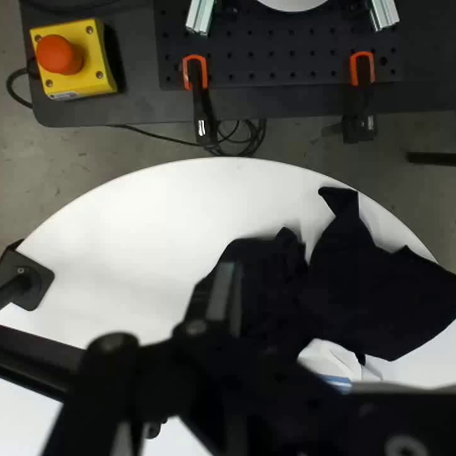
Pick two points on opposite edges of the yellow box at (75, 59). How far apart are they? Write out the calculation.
Actual size ~ 7.7 cm
Opposite edges: (36, 67), (106, 54)
Size in the image = sqrt((106 - 36)**2 + (67 - 54)**2) = 71 px
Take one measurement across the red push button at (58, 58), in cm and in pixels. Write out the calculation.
Actual size ~ 4.0 cm
Opposite edges: (56, 73), (63, 37)
Size in the image = sqrt((63 - 56)**2 + (73 - 37)**2) = 37 px
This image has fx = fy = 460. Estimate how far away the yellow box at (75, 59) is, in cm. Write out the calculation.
Depth = focal length * actual size / size in the image = 460 * 7.7 / 71 = 49.9 cm
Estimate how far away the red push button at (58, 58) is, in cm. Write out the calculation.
Depth = focal length * actual size / size in the image = 460 * 4.0 / 37 = 49.7 cm
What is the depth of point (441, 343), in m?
0.791
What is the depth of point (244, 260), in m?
0.764
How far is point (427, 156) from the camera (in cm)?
132.6
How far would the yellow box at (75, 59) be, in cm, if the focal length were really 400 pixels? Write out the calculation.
Depth = focal length * actual size / size in the image = 400 * 7.7 / 71 = 43.4 cm
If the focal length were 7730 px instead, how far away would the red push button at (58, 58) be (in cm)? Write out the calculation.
Depth = focal length * actual size / size in the image = 7730 * 4.0 / 37 = 835.7 cm
